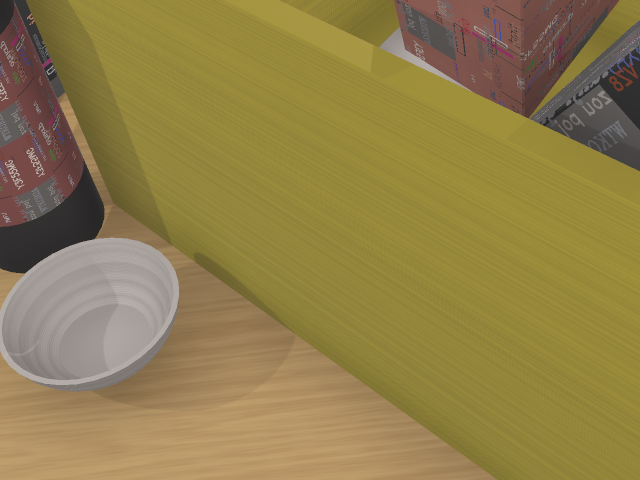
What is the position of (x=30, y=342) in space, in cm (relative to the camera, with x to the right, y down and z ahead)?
(-15.4, 5.5, 58.9)

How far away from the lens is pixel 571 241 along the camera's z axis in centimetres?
34.5

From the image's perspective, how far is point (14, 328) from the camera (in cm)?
58.5

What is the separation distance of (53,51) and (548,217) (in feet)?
1.089

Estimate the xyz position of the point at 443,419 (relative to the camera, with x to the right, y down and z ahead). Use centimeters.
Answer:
(5.7, 8.2, 50.8)

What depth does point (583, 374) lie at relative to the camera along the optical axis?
0.390 m

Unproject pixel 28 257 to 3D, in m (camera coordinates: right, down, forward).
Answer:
(-0.167, 0.010, 0.636)

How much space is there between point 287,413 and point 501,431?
0.123m

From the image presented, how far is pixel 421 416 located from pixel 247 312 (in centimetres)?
12.2

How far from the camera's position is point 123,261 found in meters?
0.609

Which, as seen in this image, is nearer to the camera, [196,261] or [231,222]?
[231,222]

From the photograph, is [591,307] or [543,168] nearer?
[543,168]

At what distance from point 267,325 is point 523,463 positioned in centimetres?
17.1

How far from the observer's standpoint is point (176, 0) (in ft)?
1.447

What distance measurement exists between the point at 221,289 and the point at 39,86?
146 millimetres

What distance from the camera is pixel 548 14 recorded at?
40.2cm

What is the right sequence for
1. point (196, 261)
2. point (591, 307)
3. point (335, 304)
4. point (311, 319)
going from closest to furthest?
1. point (591, 307)
2. point (335, 304)
3. point (311, 319)
4. point (196, 261)

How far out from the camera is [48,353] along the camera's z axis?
0.592 meters

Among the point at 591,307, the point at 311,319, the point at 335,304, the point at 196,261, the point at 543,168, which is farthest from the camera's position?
the point at 196,261

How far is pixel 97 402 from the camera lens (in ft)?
1.882

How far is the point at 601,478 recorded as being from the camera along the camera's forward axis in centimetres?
42.9

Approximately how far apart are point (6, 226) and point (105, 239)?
5.8 cm
